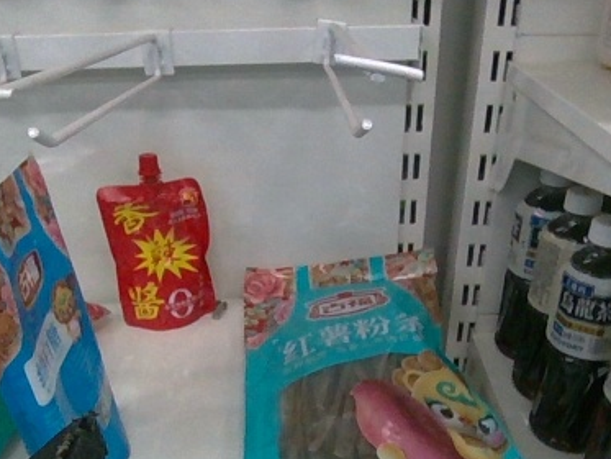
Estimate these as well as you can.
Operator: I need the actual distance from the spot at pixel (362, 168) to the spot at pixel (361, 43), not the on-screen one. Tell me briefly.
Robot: Best guess: 5.1 inches.
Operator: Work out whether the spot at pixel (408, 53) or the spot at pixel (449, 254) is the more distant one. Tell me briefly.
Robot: Probably the spot at pixel (449, 254).
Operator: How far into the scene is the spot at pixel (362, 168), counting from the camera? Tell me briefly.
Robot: I'd estimate 26.5 inches.
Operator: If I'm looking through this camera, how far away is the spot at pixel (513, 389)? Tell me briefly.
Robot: 25.6 inches, roughly.
